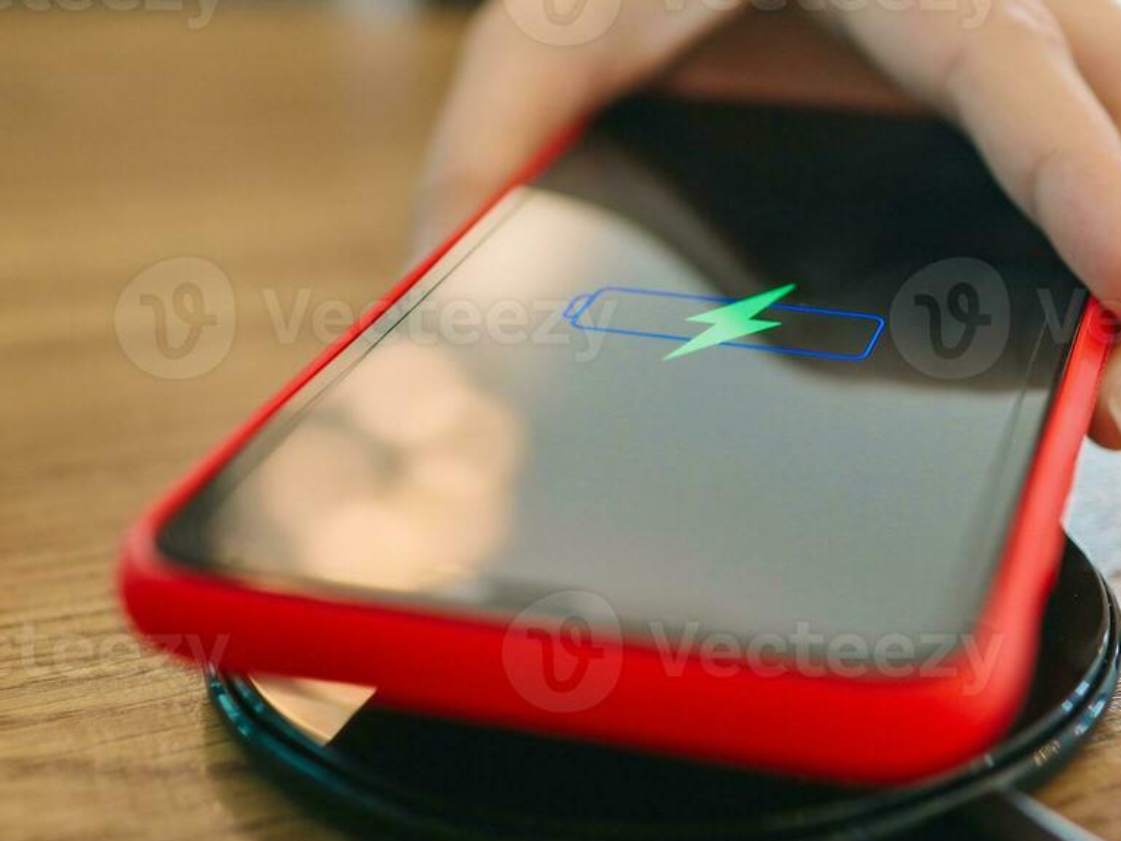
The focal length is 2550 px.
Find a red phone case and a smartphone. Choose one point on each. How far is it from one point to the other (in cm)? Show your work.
Red phone case: at (634, 671), depth ≈ 21.3 cm
Smartphone: at (677, 456), depth ≈ 24.7 cm
Offset in the image plane ≈ 1.7 cm
Depth offset = 24.7 - 21.3 = 3.4 cm
Total distance = √(offset in the image plane² + depth offset²) = √(1.7² + 3.4²) = 3.8 cm
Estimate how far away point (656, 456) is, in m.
0.247
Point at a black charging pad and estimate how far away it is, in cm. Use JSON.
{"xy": [640, 790], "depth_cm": 22.7}
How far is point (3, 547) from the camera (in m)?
0.284
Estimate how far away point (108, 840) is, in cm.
23.2
